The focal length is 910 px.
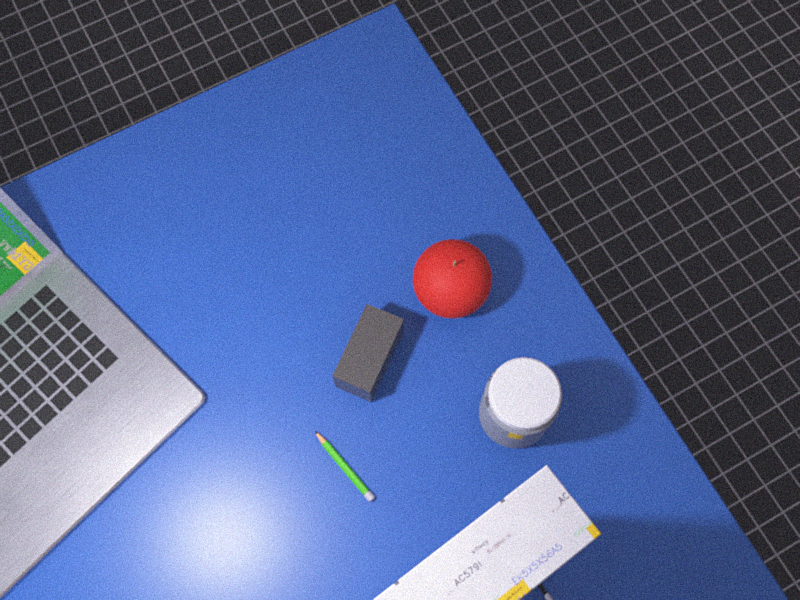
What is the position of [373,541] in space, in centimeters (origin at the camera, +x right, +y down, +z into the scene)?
(-2.5, 22.4, 84.7)

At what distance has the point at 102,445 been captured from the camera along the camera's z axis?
86.6 centimetres

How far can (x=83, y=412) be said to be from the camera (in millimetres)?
877

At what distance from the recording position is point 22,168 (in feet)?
5.76

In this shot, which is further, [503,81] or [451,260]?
[503,81]

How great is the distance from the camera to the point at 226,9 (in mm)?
1873

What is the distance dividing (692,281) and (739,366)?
174mm

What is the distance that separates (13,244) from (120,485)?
0.26 metres

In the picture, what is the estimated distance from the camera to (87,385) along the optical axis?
0.88 m

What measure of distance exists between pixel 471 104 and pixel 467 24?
0.609ft

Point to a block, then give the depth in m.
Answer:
(368, 353), 0.861 m

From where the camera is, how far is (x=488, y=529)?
0.57 m

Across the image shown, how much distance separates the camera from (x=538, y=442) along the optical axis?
877mm

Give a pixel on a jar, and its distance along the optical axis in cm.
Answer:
(520, 402), 79.3 cm

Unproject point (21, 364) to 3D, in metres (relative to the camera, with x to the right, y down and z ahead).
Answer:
(-0.369, 0.063, 0.892)

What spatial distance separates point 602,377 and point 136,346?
18.04 inches

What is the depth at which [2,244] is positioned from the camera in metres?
0.88

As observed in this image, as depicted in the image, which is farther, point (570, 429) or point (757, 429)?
point (757, 429)
